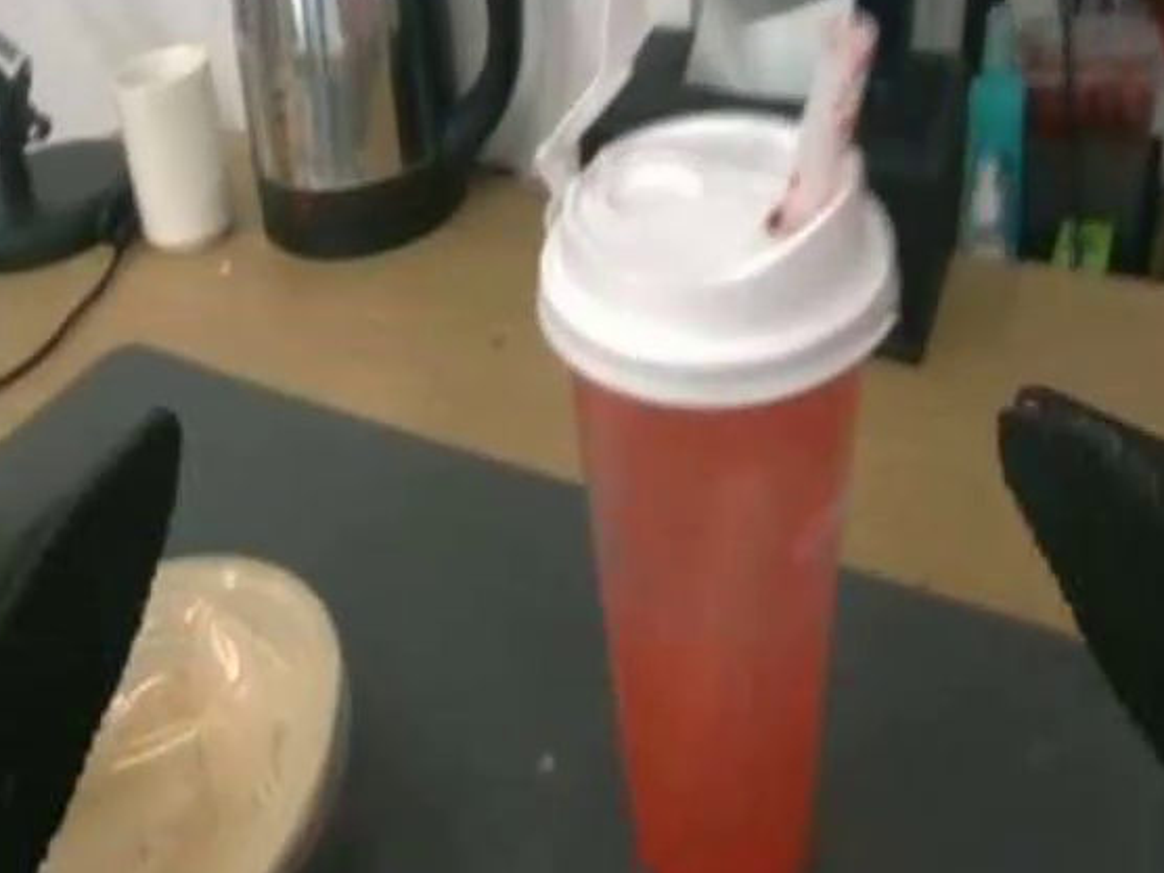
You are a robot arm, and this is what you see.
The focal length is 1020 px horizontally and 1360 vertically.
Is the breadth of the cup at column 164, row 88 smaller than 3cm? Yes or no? no
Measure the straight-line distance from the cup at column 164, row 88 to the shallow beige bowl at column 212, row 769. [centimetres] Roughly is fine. about 43cm
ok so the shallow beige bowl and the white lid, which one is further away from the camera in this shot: the shallow beige bowl
